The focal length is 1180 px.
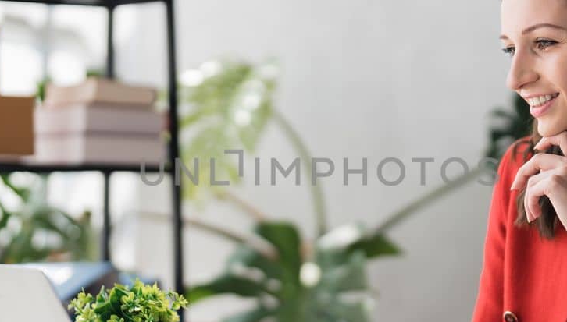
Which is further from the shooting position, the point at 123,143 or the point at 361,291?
the point at 361,291

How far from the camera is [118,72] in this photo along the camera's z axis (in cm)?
422

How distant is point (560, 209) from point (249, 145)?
2257 millimetres

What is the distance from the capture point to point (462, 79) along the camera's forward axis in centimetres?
380

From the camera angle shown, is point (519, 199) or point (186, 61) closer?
point (519, 199)

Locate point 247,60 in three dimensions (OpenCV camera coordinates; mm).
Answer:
(-124, -344, 4031)

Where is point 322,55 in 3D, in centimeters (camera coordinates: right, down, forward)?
(13, -35, 395)

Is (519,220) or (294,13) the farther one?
(294,13)

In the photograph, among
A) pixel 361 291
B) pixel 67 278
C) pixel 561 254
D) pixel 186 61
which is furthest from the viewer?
pixel 186 61

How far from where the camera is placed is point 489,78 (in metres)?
3.77

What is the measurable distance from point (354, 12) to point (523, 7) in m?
2.29

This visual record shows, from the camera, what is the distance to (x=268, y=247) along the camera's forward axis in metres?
3.93

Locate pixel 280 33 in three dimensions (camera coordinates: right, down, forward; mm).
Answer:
(-9, -435, 3997)

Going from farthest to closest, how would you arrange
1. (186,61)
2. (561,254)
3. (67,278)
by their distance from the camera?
(186,61) > (67,278) > (561,254)

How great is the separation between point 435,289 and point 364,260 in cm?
46

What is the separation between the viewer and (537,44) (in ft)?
5.44

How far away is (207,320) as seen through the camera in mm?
4033

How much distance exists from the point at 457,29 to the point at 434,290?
85cm

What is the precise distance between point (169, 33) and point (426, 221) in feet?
4.43

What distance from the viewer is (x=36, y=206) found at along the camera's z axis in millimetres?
3520

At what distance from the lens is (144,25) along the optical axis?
420 centimetres

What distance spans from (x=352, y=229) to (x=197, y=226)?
0.55m

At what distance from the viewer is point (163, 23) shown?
414 cm
